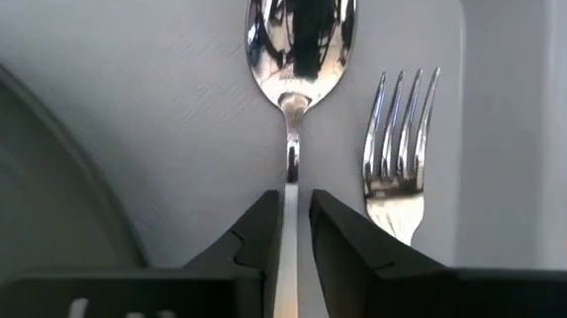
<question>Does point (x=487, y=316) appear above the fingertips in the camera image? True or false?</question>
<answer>False.</answer>
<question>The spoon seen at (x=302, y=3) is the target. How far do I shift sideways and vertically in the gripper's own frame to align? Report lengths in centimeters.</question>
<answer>It's 0.1 cm right and 6.3 cm up in the gripper's frame.</answer>
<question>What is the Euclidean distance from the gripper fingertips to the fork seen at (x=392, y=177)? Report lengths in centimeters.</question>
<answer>Approximately 3.3 cm.</answer>
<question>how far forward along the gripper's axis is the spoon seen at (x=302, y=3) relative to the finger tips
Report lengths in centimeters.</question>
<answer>0.6 cm from the fingertips.</answer>
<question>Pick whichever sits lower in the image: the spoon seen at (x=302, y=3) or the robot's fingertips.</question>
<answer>The robot's fingertips are lower in the image.</answer>
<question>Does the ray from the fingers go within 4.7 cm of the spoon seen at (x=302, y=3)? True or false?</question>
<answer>false</answer>
